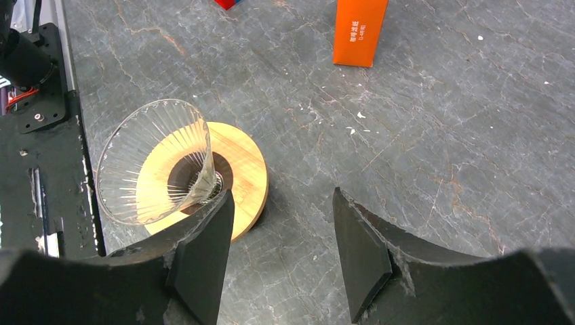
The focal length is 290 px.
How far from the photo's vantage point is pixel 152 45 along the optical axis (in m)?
0.452

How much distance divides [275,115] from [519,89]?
0.308 meters

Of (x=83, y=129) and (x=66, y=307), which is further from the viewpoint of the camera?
(x=83, y=129)

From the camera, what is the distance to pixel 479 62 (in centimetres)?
38.2

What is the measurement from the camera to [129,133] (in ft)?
0.771

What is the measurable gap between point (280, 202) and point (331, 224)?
0.208ft

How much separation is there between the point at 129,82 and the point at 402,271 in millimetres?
470

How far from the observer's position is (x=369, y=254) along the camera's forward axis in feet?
0.283

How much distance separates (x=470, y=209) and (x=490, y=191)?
1.26 inches

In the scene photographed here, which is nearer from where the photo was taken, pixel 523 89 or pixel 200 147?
pixel 200 147

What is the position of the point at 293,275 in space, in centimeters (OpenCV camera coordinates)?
(0.8, 12.1, 31.4)

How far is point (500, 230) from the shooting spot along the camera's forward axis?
12.15 inches

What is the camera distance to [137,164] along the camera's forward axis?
0.831 feet

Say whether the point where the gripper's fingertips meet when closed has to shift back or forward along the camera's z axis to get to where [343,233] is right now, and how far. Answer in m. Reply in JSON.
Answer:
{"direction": "back", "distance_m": 0.026}

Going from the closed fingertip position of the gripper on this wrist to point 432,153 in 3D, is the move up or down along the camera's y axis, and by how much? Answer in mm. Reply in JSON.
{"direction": "up", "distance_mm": 29}

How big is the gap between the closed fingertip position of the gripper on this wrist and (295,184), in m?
0.200

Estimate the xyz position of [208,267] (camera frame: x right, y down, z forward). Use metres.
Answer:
(-0.027, 0.036, 0.101)

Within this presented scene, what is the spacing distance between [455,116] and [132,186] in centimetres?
36.5

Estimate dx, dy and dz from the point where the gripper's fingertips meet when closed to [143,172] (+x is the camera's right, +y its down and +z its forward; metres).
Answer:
(-0.126, -0.008, 0.111)

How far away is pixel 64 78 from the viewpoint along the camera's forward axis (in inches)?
17.31

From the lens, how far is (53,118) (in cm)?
40.9

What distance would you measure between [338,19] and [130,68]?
0.314m

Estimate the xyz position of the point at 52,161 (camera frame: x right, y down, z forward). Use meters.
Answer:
(-0.316, -0.003, 0.392)

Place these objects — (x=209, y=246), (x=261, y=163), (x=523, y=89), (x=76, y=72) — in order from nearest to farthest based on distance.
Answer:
(x=209, y=246)
(x=261, y=163)
(x=523, y=89)
(x=76, y=72)

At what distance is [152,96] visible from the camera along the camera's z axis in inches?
16.40

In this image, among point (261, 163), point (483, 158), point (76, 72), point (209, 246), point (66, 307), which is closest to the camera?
point (66, 307)
